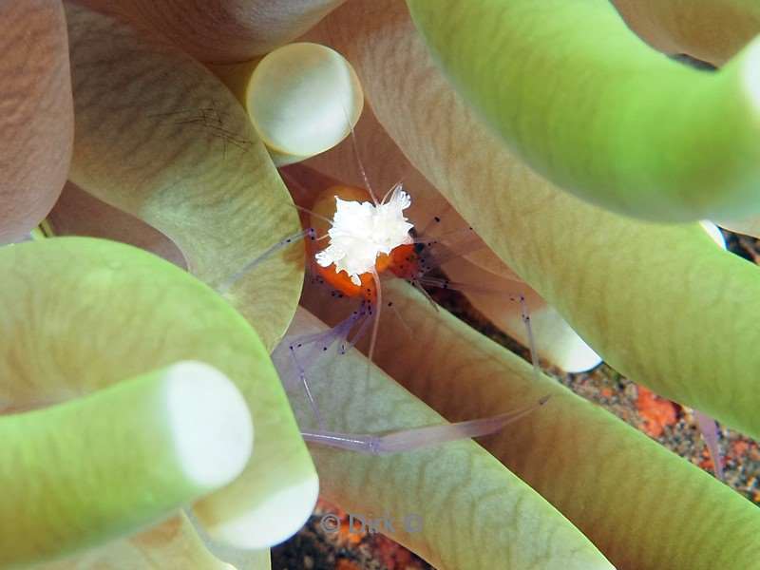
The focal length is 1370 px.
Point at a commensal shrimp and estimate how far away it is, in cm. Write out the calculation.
Location: (358, 280)
Endpoints: (345, 185), (402, 449)
Size in pixels = sqrt((402 - 345)^2 + (449 - 185)^2) = 270 px
Physical size: about 1.5 cm
Distance from the camera = focal length * physical size / size in pixels = 1370 * 1.5 / 270 = 7.6 cm
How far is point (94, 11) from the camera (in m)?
0.070
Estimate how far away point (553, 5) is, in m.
0.050
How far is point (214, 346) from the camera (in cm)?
5.4
